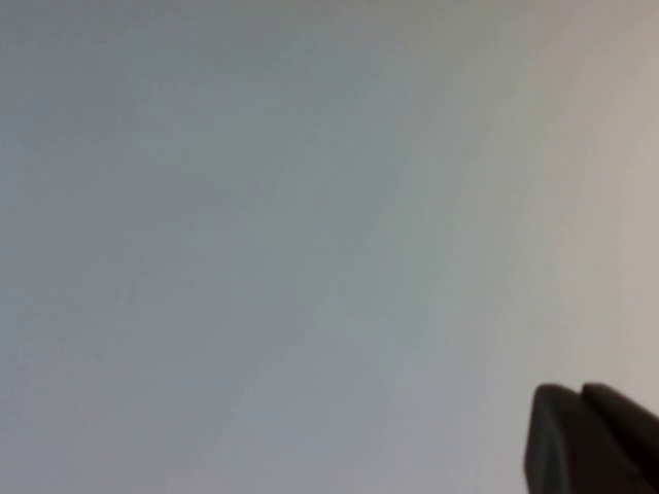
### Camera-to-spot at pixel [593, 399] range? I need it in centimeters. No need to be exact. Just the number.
11

